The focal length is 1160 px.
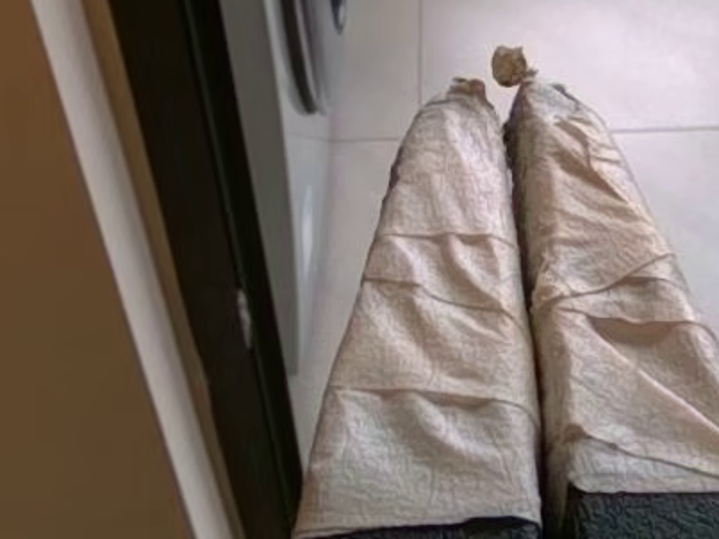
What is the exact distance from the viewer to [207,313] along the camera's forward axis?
71.8 cm

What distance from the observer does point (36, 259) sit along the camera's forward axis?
56.2 centimetres

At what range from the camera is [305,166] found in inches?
45.88

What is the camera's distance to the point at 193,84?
1.942 ft

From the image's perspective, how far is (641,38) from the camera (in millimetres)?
1682

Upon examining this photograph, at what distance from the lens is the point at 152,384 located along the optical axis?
0.643m

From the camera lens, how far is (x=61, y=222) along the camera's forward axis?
54.5cm

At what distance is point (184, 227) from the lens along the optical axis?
0.661 metres

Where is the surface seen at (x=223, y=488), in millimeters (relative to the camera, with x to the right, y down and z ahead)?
(-92, 152, 839)

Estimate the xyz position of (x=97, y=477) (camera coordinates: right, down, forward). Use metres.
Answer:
(-0.149, 0.119, 0.689)

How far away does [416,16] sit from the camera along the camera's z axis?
5.777ft
